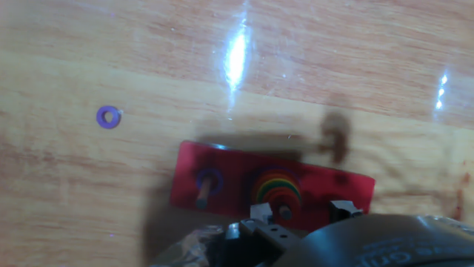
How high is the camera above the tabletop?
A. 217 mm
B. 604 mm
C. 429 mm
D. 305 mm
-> D
